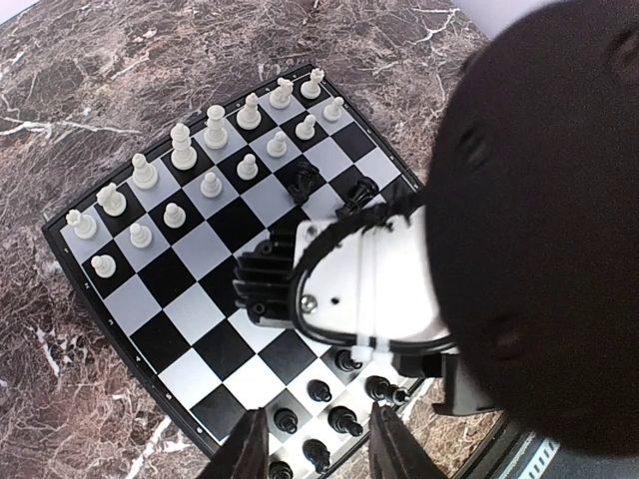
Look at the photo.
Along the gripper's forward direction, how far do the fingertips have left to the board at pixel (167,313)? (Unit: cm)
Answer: 12 centimetres.
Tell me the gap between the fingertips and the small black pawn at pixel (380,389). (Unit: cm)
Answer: Close to 16 centimetres.
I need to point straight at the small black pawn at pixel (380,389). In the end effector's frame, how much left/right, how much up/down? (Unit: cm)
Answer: Move 5 centimetres to the right and 10 centimetres down.
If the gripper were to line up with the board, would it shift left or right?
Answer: Left, judging by the image.
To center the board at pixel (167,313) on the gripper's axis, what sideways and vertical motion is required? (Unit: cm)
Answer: To line the gripper up with the board at pixel (167,313) in its own frame, it should move 10 centimetres to the left and 5 centimetres down.
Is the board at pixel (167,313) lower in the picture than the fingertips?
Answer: No.
